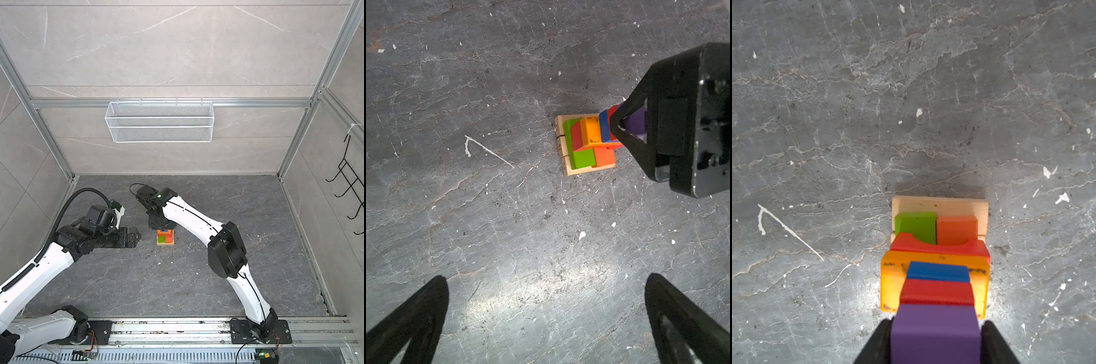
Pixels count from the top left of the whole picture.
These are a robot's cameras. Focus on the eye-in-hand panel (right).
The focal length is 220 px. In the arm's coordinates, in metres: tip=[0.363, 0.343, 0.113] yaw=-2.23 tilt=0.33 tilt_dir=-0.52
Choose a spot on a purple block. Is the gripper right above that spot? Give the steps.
Purple block: at (935, 348)
Where the gripper would land: (935, 330)
Offset right in the picture: about 0.001 m
Offset up in the picture: about 0.006 m (measured parallel to the ground, though from here the point appears below the landing spot)
Picture right, in the arm's axes = (cos(yaw), sin(yaw)) = (cos(-2.23), sin(-2.23)) = (-0.612, -0.790)
Picture up, in the arm's axes = (-sin(yaw), cos(yaw)) = (0.790, -0.612)
Move = offset right * picture right + offset up * picture up = 0.001 * (-0.612, -0.790) + 0.006 * (0.790, -0.612) = (0.004, -0.004) m
Goal = tip + move = (0.363, 0.343) + (0.004, -0.004) = (0.367, 0.339) m
Length of the move = sqrt(0.004^2 + (-0.004)^2) = 0.006 m
Lined up (within 0.02 m)? 0.006 < 0.02, so yes
